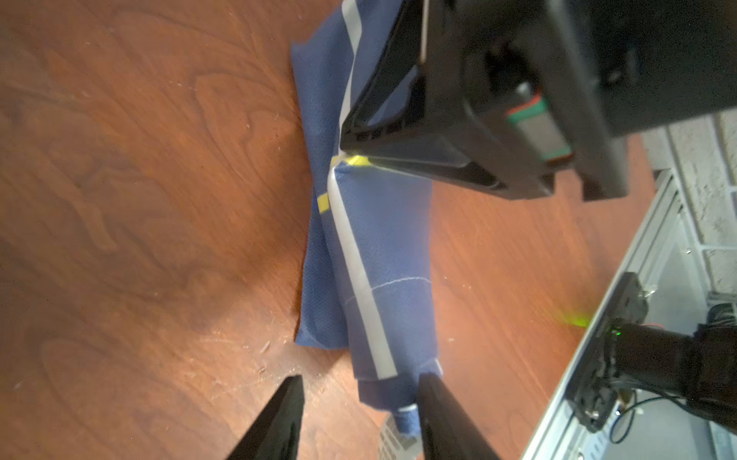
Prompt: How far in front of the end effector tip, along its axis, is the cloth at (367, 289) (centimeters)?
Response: 3.0

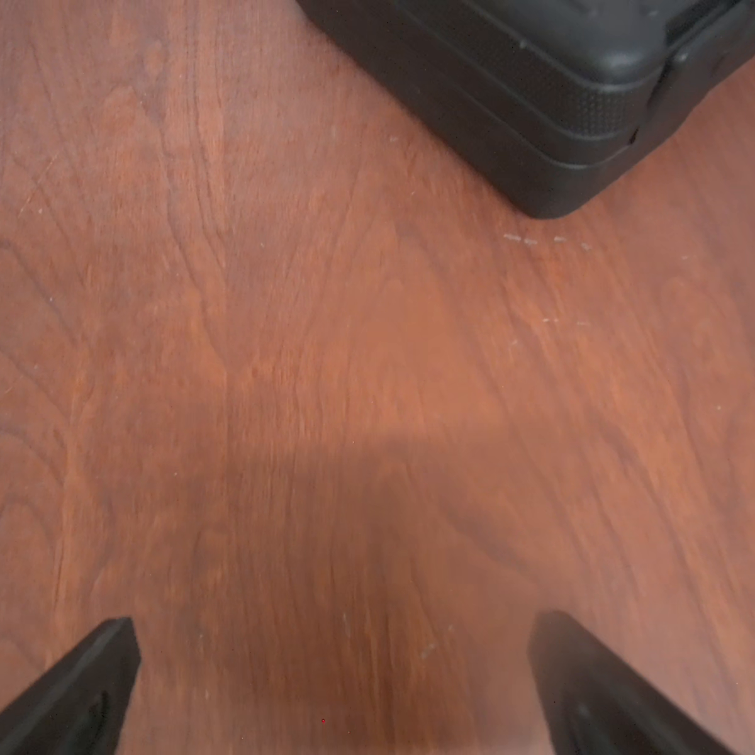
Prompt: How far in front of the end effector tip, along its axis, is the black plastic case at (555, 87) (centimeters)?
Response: 8.9

